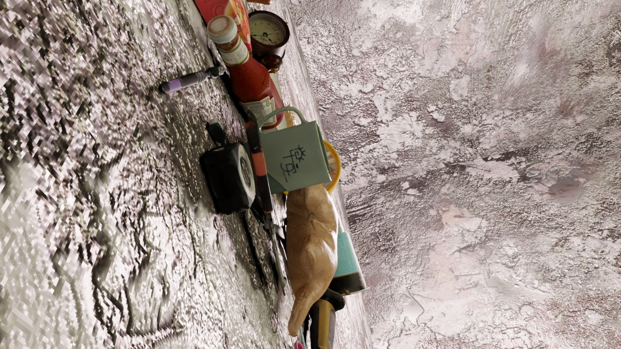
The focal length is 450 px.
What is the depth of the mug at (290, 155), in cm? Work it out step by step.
Edge pixels: (284, 107), (300, 189)
Physical size across the view ≈ 11.3 cm
Size in pixels = √((300 - 284)² + (189 - 107)²) = 84 px
Distance = focal length × physical size / size in pixels = 450 × 11.3 / 84 = 60.5 cm
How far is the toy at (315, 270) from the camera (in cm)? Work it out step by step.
Edge pixels: (296, 190), (296, 336)
Physical size across the view ≈ 21.2 cm
Size in pixels = 336 - 190 = 146 px
Distance = focal length × physical size / size in pixels = 450 × 21.2 / 146 = 65.3 cm
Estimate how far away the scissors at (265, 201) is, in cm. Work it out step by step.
Edge pixels: (247, 110), (278, 291)
Physical size across the view ≈ 22.0 cm
Size in pixels = √((278 - 247)² + (291 - 110)²) = 184 px
Distance = focal length × physical size / size in pixels = 450 × 22.0 / 184 = 53.8 cm
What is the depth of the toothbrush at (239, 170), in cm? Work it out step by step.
Edge pixels: (250, 114), (269, 227)
Physical size across the view ≈ 13.7 cm
Size in pixels = √((269 - 250)² + (227 - 114)²) = 115 px
Distance = focal length × physical size / size in pixels = 450 × 13.7 / 115 = 53.6 cm
